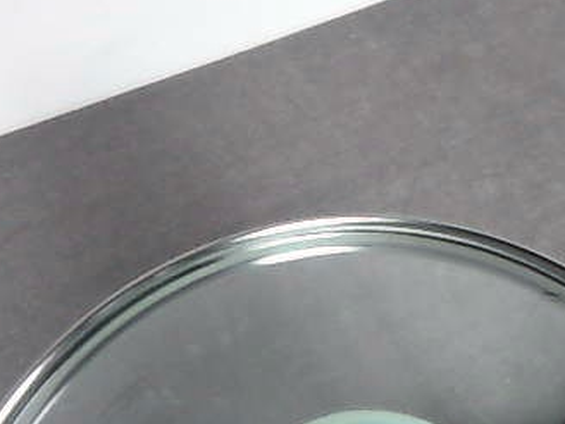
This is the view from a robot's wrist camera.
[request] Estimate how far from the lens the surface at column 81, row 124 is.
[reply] 56.0 cm
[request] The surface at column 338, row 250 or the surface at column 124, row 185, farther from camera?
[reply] the surface at column 124, row 185
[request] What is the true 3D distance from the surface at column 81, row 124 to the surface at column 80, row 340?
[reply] 42.1 cm
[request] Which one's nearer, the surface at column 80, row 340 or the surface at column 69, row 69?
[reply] the surface at column 80, row 340
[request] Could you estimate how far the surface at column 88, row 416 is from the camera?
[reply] 15.5 cm
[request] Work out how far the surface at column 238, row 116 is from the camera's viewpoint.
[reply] 55.7 cm
